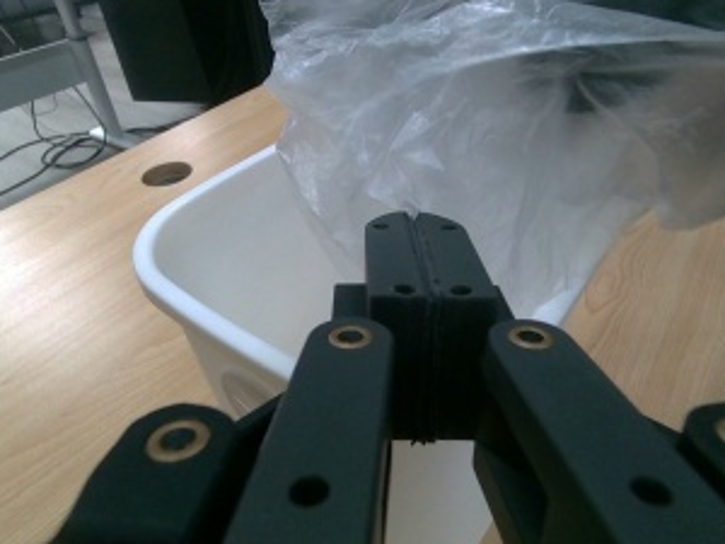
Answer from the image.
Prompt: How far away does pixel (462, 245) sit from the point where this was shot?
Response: 10.4 centimetres

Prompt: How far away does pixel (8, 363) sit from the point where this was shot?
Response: 34.0 centimetres

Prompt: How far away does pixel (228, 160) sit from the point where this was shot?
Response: 54.0 centimetres

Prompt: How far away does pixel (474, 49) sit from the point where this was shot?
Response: 13.8 centimetres

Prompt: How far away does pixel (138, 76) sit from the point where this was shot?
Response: 197.3 centimetres

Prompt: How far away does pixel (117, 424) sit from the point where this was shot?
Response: 29.9 centimetres

